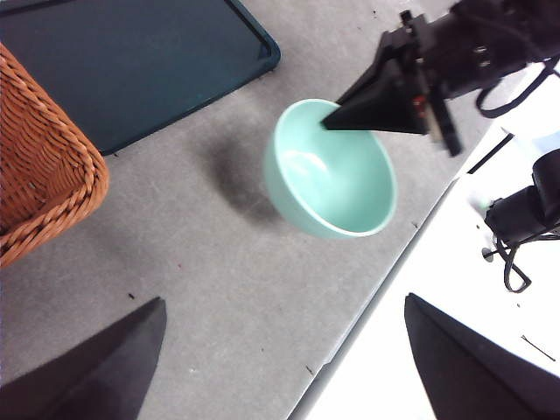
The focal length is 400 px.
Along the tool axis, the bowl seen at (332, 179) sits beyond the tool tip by twenty-six centimetres.
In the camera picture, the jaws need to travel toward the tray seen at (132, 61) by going up.
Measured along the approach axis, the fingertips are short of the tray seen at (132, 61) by thirty centimetres.
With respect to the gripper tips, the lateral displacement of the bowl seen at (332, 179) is four centimetres to the right.
